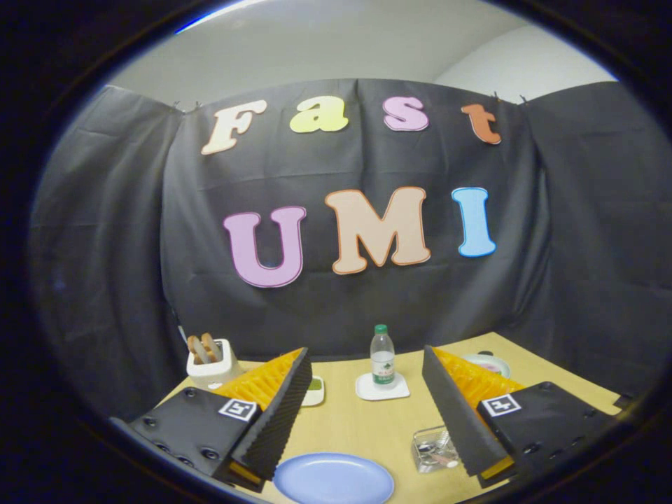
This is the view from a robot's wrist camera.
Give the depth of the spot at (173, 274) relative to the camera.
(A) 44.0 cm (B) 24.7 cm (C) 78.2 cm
C
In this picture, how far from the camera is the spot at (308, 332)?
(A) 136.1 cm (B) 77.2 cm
B
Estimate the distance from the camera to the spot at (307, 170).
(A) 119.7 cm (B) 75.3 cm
B
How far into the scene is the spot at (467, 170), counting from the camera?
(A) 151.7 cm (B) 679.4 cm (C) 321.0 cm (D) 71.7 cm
D
